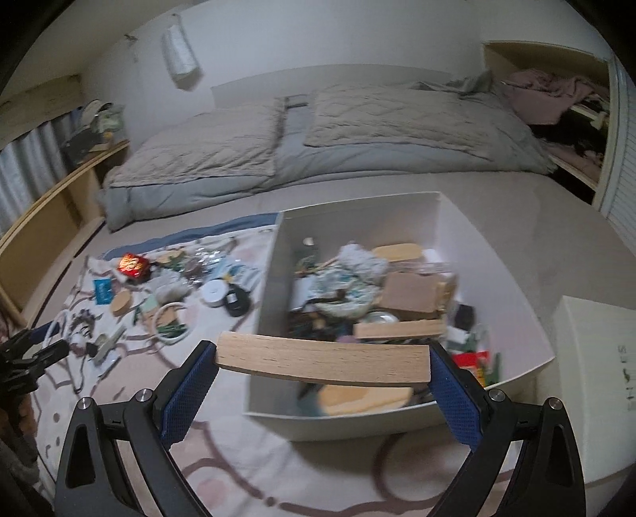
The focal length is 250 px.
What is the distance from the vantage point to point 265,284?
25.7 centimetres

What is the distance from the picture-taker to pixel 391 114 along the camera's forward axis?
2.250 feet

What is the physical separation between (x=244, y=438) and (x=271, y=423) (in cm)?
11.3

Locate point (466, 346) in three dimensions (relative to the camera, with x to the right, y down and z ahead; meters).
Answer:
(0.183, 0.092, 0.258)

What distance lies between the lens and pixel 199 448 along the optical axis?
0.214 m

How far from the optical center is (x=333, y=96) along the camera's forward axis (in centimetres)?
73.8

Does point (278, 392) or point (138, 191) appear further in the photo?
point (138, 191)

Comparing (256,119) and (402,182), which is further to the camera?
(256,119)

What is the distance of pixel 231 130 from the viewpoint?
0.748 metres

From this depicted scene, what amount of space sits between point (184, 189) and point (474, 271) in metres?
0.857

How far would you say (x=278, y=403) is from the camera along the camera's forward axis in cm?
21.1

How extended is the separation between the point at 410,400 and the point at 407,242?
285 mm

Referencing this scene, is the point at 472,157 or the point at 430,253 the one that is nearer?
the point at 430,253

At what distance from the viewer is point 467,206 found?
537 millimetres

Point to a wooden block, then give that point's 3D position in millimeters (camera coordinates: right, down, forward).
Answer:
[322, 360], at (1, 36, 97)

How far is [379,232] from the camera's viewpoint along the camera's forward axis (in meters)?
0.402

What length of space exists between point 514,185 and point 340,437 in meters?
0.884

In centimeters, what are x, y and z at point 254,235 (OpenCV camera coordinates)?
(-13.5, -7.7, 48.5)
